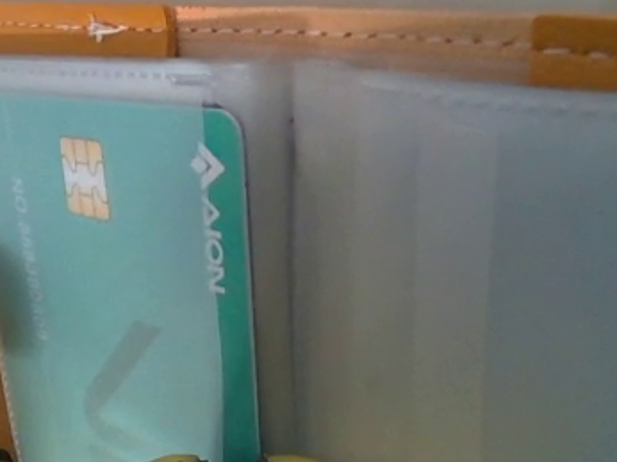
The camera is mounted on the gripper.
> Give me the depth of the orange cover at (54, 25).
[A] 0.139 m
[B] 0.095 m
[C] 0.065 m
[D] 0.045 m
B
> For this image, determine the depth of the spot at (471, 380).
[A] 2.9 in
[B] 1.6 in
A
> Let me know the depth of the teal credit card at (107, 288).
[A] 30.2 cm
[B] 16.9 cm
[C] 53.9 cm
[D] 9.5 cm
D
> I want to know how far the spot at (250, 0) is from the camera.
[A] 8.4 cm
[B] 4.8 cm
A
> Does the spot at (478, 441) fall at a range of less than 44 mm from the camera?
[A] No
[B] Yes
A
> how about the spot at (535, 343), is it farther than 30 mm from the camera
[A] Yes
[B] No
A
